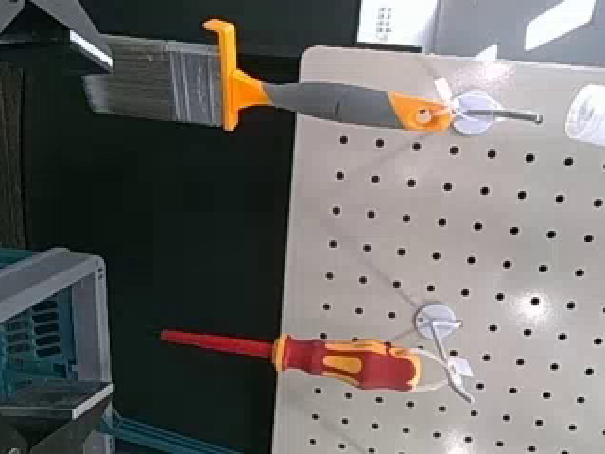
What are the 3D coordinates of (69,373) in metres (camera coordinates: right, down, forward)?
(-0.165, 0.104, 0.293)

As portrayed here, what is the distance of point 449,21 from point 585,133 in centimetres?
15.2

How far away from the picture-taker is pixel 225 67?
0.244 m

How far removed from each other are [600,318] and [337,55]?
0.303 metres

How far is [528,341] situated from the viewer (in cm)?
34.3

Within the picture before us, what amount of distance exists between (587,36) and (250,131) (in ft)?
0.898

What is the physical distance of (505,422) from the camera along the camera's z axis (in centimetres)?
36.4

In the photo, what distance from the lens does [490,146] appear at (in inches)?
12.32

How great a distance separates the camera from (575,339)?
1.106 feet

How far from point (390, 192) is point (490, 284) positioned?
11.5 centimetres

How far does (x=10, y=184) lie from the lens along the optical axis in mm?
389

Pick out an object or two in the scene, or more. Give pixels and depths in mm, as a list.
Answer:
- crate (25, 322): 295 mm

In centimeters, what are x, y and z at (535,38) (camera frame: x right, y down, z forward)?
(18.0, -14.6, 31.1)

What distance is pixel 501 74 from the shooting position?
0.986 ft

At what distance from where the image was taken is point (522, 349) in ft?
1.133

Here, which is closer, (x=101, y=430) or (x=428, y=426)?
(x=101, y=430)

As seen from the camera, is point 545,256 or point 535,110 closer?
point 535,110

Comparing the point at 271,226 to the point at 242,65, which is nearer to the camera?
the point at 242,65
